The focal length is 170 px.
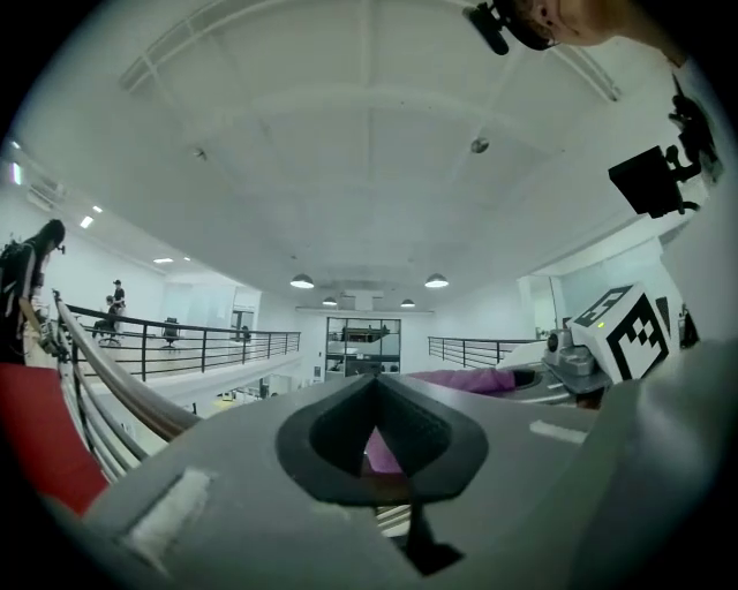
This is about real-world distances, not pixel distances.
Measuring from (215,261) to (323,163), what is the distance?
8.927 ft

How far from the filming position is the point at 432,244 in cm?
424.6

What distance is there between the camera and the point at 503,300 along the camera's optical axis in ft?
10.786

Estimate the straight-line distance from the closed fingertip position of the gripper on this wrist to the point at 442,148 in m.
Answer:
3.012

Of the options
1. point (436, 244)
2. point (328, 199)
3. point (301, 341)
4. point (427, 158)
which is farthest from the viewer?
point (301, 341)

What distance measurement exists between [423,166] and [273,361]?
245.21 inches

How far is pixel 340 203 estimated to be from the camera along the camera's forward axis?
3191 mm

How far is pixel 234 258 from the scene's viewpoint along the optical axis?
3.195m

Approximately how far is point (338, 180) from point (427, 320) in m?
6.675

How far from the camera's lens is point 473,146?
121.2 cm

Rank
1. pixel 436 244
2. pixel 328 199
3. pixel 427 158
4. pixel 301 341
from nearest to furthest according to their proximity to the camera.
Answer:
pixel 427 158
pixel 328 199
pixel 436 244
pixel 301 341

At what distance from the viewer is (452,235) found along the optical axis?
3.845 meters

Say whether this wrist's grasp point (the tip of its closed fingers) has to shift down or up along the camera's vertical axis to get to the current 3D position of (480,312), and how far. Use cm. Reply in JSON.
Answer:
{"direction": "down", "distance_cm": 58.1}

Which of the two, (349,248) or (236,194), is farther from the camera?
(349,248)

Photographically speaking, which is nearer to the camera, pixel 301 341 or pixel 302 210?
pixel 302 210

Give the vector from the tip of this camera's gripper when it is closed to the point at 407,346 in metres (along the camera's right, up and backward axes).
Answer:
(1.618, -2.498, -7.276)

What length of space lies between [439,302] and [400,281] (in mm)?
1785

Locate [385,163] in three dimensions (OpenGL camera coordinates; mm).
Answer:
(231, 1988, -2372)

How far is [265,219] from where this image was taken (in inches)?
135.87

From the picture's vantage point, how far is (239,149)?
1777 mm

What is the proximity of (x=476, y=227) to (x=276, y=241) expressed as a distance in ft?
16.564

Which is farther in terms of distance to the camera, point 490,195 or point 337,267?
point 337,267

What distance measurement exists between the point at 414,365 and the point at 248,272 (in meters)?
7.092

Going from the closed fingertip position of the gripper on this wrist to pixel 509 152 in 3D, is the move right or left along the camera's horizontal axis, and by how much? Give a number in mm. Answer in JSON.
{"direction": "right", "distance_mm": 2027}

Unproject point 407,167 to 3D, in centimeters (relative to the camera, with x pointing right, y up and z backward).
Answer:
(58.7, 195.3, -241.8)

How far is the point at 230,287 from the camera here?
4583mm

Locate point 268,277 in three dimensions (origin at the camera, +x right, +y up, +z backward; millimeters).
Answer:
(-3012, 349, -4633)
